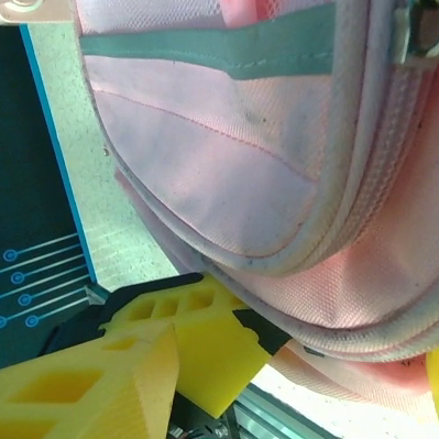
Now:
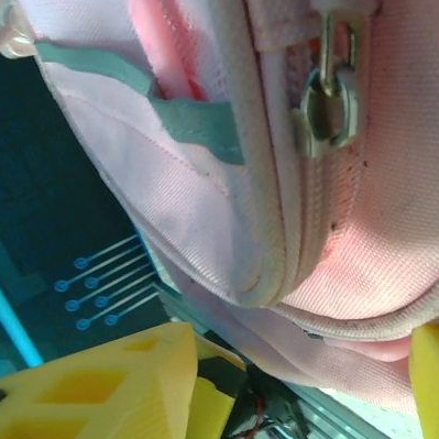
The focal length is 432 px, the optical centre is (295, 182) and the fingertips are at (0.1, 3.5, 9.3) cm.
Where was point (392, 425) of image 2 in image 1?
[333, 417]
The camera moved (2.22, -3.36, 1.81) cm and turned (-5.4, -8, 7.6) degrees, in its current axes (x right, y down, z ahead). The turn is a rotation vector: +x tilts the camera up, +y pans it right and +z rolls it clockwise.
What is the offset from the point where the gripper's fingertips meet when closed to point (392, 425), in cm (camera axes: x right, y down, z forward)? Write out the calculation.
Match in image 1: (333, 417)
Lens distortion: small
Without the rotation = (333, 417) rotated by (5.4, 8, -7.6) degrees = (420, 361)
Parallax in y = 361 − 425 = -64 px
Pixels from centre = 361 − 182 = 179 px
Depth = (focal length × move down − pixels from centre × move ahead) ÷ parallax = (432 × (-3.36) − 179 × 1.81) ÷ (-64) = (-1451.52 − 323.99) ÷ (-64) = -1775.51 ÷ (-64) = 27.7 cm
Right of the camera = (x − centre x) × depth ÷ focal length = (392 − 295) × 27.7 ÷ 432 = 6.2 cm
Down from the camera = (y − centre y) × depth ÷ focal length = (425 − 182) × 27.7 ÷ 432 = 15.6 cm
Offset = (right, down, depth) − fingertips = (6.2, 15.6, 27.7) − (0.1, 3.5, 9.3) = (6.1, 12.1, 18.4) cm
Between the fingers? no
